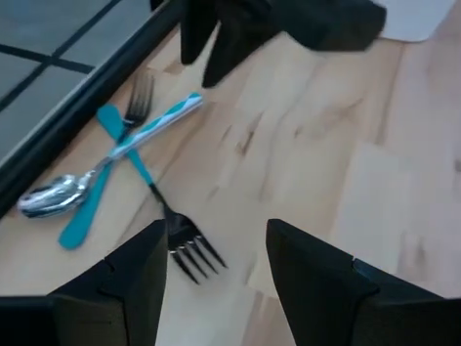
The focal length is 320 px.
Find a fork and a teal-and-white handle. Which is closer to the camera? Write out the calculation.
Fork: at (187, 236), depth ~ 22.1 cm
Teal-and-white handle: at (190, 103), depth ~ 28.5 cm
Compare the depths: 22.1 < 28.5
Closer to the camera: fork
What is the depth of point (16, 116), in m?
1.656
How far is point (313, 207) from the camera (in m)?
0.227
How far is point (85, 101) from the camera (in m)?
0.295
